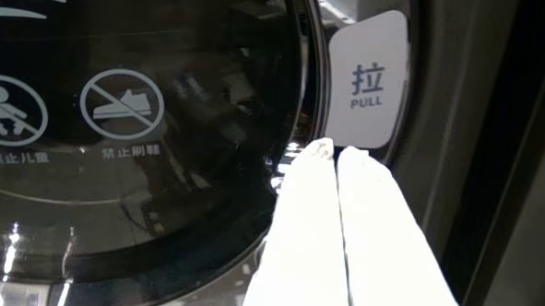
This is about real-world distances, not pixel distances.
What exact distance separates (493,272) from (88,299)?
0.37m

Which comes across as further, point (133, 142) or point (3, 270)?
point (3, 270)

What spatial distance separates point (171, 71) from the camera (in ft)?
1.26

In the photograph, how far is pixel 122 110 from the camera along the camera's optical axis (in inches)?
15.60

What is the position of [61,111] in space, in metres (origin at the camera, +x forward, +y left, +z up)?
(0.393, 0.135, 0.026)

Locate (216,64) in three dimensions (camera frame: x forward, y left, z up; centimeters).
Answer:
(38.2, 3.4, 5.4)

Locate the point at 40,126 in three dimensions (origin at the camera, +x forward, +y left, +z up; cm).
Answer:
(39.8, 15.1, 1.7)

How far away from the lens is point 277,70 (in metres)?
0.39

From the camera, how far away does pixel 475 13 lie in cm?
37.6

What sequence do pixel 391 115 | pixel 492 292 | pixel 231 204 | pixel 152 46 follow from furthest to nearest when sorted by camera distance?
pixel 492 292
pixel 231 204
pixel 391 115
pixel 152 46

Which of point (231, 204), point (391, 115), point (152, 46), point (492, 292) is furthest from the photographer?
point (492, 292)

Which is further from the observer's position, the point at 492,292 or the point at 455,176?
the point at 492,292

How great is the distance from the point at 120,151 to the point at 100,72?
0.203ft

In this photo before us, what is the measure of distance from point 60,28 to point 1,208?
0.522 ft

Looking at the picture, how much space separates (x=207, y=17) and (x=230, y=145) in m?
0.10

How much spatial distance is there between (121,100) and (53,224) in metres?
0.13

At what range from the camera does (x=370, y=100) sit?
1.317 feet

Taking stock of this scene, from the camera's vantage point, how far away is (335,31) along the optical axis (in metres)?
0.37

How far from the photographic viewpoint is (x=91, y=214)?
458 millimetres

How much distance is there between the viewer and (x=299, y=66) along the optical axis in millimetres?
384

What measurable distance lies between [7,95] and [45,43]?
0.05 m

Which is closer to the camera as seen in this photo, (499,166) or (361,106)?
(361,106)

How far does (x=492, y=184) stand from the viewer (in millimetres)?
506
